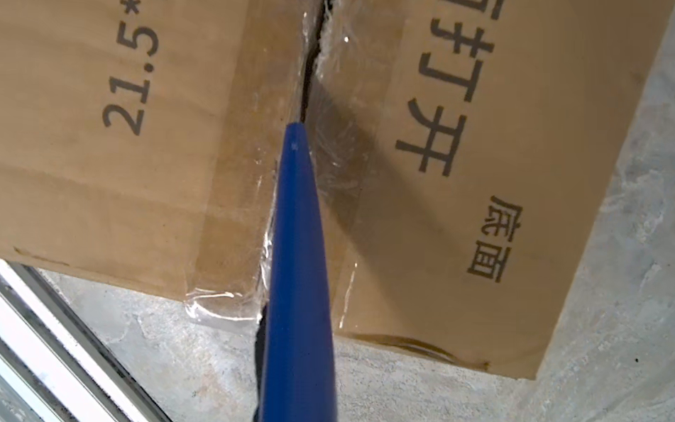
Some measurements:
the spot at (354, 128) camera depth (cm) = 15.1
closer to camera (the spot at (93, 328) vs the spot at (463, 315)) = spot at (463, 315)
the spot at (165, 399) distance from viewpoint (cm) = 34.4
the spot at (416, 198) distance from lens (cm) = 15.9
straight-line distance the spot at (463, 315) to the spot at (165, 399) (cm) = 26.5
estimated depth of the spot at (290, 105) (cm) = 14.8
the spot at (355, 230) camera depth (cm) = 15.7
